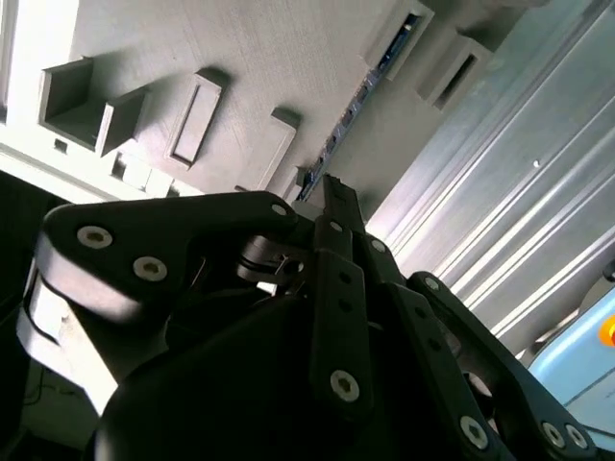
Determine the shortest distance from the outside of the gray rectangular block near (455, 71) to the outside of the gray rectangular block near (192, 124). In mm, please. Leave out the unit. 107
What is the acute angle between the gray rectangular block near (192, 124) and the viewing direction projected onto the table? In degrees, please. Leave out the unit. 26
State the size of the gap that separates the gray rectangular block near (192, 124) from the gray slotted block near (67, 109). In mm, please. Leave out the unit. 21
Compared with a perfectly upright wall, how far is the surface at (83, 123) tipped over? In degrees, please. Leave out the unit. 6
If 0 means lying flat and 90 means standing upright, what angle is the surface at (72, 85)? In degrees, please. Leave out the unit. 86
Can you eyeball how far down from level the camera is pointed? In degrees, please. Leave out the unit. 58
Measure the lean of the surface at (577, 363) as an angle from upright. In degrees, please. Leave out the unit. 88
